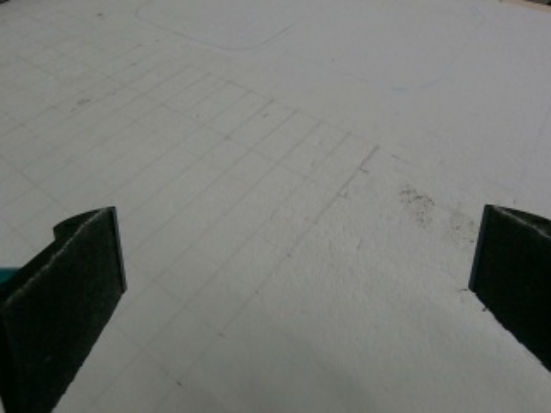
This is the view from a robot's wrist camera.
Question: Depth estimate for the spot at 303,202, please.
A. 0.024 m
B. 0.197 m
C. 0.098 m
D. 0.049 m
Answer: B

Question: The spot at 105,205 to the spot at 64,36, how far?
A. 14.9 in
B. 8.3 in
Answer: B

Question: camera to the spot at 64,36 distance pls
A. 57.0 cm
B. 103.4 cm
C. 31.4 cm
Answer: C

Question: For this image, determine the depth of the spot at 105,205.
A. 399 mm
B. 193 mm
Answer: B

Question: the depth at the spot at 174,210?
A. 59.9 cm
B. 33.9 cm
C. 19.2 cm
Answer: C

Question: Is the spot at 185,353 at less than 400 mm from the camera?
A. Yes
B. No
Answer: A

